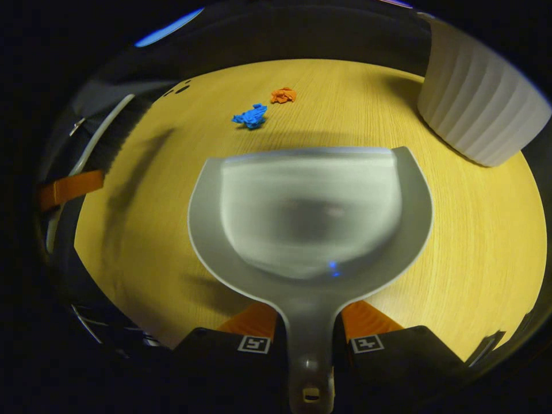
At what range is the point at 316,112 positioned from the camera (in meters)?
0.221

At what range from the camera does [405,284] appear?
0.382ft

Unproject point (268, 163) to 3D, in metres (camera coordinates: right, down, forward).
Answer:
(-0.009, -0.051, 0.183)

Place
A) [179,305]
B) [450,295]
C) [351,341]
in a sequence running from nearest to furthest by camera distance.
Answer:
[351,341] → [450,295] → [179,305]

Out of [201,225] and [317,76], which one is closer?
[201,225]

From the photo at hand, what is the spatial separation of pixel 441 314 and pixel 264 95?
0.422 meters

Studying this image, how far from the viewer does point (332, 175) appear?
0.165 m

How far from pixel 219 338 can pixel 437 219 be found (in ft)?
0.684

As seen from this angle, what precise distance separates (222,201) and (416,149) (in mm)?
234

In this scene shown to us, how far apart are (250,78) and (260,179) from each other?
32.9 cm

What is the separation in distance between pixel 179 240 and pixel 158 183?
0.389 ft

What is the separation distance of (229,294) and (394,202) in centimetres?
18.3

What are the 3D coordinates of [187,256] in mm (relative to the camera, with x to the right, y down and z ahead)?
(-100, 59, 181)

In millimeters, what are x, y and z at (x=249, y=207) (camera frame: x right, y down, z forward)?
(-26, 0, 178)

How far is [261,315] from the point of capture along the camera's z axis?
9.9 centimetres

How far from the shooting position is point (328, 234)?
5.94 inches

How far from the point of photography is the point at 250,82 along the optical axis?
305 mm

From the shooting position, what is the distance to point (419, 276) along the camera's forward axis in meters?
0.115

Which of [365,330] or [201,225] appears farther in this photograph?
[201,225]

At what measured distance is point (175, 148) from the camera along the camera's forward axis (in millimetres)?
264

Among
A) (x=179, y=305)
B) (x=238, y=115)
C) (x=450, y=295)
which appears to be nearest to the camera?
(x=450, y=295)

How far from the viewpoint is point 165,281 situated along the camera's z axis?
0.176 meters
